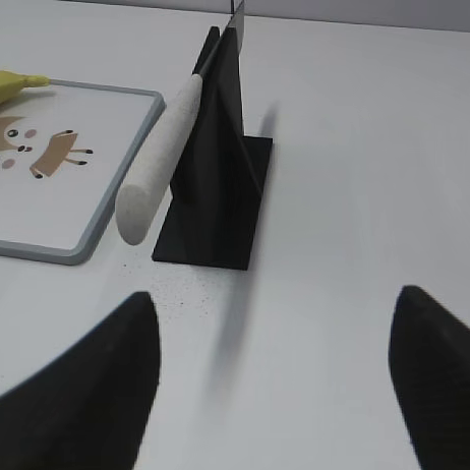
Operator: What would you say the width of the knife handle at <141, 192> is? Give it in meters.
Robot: 0.021 meters, roughly.
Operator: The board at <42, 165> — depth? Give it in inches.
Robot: It's roughly 18.4 inches from the lens.
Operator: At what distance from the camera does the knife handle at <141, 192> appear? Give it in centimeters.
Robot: Its depth is about 25.5 centimeters.
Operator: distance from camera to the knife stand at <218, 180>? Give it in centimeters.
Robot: About 39.7 centimeters from the camera.
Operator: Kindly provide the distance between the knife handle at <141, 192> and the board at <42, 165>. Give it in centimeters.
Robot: Roughly 26.3 centimeters in a straight line.
